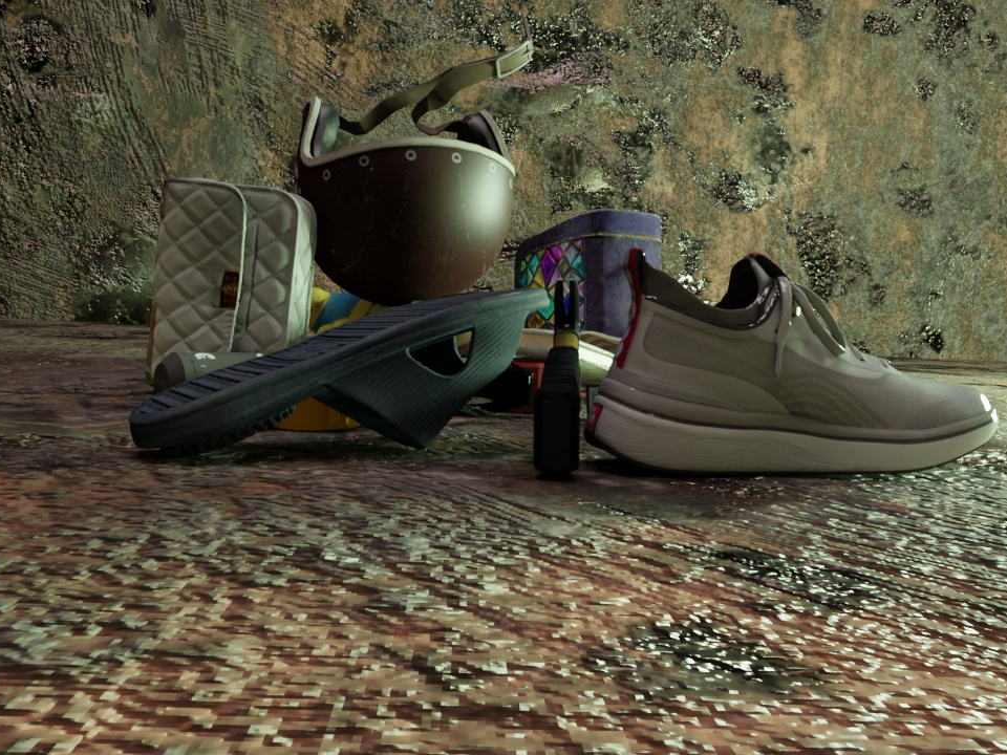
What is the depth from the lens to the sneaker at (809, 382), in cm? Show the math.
Opposite edges: (590, 403), (999, 421)
Real span across the view ≈ 24.9 cm
Span in the image = √((999 - 590)² + (421 - 403)²) = 409 px
Focal length ≈ 960 px
Depth = focal length × real span / span in the image = 960 × 24.9 / 409 = 58.4 cm
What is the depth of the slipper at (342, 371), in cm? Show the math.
Opposite edges: (130, 434), (517, 347)
Real span across the view ≈ 24.1 cm
Span in the image = √((517 - 130)² + (434 - 347)²) = 397 px
Depth = focal length × real span / span in the image = 960 × 24.1 / 397 = 58.3 cm
